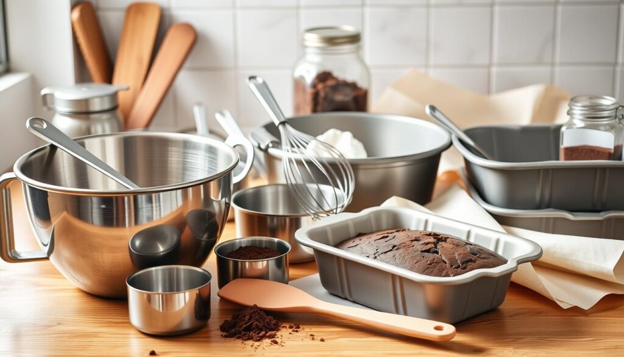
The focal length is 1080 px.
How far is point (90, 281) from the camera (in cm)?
107.7
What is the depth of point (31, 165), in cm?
110.8
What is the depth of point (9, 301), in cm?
110.9
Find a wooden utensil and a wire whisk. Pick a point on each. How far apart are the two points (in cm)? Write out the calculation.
Wooden utensil: at (314, 305), depth ≈ 104.7 cm
Wire whisk: at (308, 163), depth ≈ 127.4 cm
Gap in the image plane ≈ 14.1 cm
Depth gap = 127.4 - 104.7 = 22.7 cm
Distance = √(gap in the image plane² + depth gap²) = √(14.1² + 22.7²) = 26.7 cm
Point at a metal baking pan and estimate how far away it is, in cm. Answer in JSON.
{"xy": [407, 282], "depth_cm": 100.4}
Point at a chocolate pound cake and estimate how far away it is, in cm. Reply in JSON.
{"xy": [423, 252], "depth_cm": 104.4}
